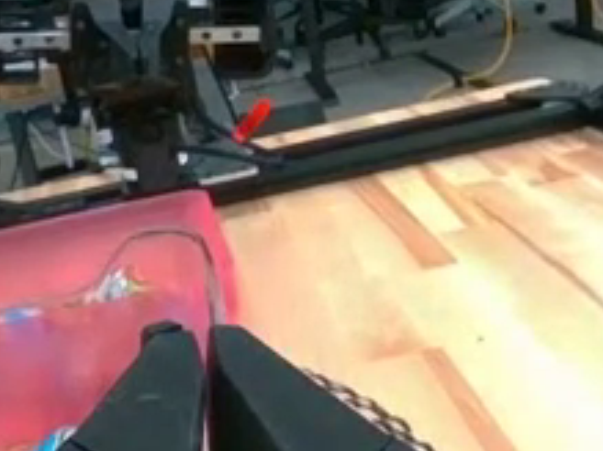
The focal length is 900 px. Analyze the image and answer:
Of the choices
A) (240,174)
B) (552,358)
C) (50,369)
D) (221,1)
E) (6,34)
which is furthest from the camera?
(240,174)

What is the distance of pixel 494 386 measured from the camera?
1.489 feet

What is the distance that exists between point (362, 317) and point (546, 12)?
484.9cm

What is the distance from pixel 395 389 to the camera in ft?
1.51

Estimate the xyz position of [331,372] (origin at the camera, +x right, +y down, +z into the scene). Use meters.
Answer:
(0.014, 0.077, 0.483)

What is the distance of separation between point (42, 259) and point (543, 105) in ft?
1.52

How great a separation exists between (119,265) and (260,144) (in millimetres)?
307

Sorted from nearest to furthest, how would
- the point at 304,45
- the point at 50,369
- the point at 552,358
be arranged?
1. the point at 50,369
2. the point at 552,358
3. the point at 304,45

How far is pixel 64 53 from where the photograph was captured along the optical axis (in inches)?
22.04

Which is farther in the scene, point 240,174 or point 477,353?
point 240,174

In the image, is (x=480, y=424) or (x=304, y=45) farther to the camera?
(x=304, y=45)

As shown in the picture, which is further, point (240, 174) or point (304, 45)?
point (304, 45)

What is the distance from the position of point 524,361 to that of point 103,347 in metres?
0.21

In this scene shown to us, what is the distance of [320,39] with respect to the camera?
173.64 inches

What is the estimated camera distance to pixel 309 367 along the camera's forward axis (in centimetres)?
49.2

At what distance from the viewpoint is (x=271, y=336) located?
20.81 inches

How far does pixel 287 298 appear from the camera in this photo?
1.883 feet

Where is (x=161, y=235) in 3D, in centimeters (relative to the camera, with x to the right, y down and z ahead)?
(-9.5, 0.6, 59.5)

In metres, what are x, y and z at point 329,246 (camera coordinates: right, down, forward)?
(0.016, 0.014, 0.648)

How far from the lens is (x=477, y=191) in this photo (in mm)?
704

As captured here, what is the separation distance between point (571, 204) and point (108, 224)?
315 millimetres

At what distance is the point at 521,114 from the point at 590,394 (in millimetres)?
414

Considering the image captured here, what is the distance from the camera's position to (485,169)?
2.451ft
